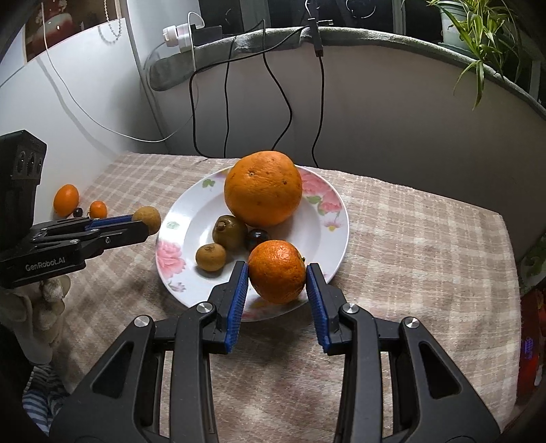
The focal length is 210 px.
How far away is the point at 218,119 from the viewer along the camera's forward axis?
432 mm

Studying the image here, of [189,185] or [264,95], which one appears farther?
[264,95]

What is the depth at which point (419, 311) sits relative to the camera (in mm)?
131

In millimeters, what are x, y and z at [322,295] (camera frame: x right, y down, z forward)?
(21, 36, 87)

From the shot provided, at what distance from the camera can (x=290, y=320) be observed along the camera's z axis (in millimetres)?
148

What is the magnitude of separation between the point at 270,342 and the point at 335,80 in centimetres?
36.4

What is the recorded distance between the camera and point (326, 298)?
0.085 meters

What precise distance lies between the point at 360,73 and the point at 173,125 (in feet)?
1.595

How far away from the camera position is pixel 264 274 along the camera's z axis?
0.110 metres

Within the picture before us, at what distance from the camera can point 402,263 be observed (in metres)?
0.166

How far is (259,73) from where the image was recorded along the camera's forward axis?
12.62 inches

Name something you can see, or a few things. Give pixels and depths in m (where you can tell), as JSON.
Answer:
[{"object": "dark round fruit", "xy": [256, 238]}, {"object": "tiny orange fruit", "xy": [98, 209], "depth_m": 0.250}, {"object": "round brown fruit", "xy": [147, 220], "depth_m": 0.160}, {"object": "dark berry", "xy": [78, 212]}, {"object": "white floral plate", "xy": [191, 208], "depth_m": 0.216}, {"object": "loose mandarin", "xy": [65, 200]}]

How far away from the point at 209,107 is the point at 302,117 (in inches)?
8.53

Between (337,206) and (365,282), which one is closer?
(365,282)

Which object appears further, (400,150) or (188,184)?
(400,150)

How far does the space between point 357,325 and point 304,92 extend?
36.3cm

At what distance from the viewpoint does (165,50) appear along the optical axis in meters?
0.418

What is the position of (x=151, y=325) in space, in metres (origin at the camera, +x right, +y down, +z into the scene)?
(-0.047, 0.042, 0.061)
